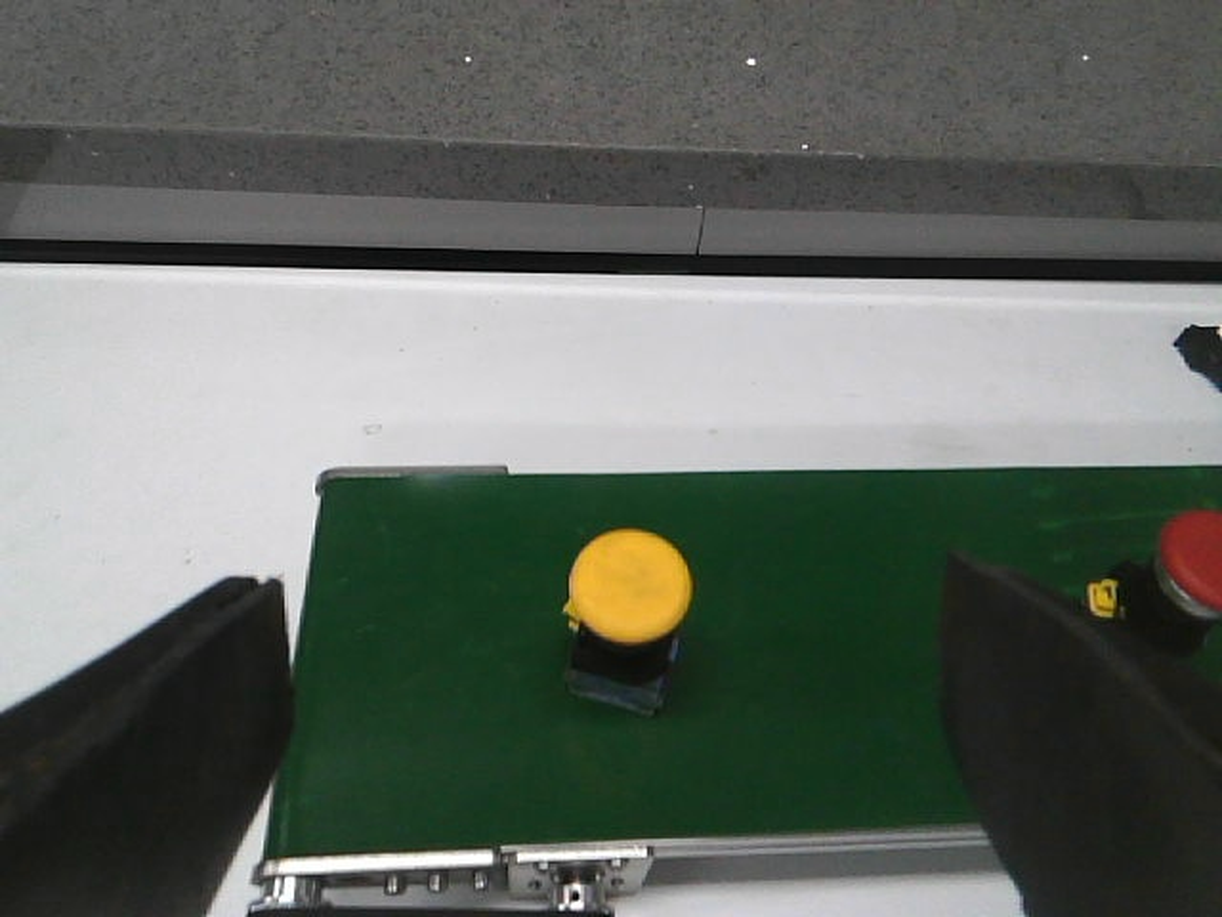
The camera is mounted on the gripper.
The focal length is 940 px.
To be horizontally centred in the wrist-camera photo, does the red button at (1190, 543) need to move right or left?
Left
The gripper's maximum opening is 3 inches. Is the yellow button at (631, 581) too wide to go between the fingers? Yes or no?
No
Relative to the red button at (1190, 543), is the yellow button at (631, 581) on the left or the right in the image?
Left
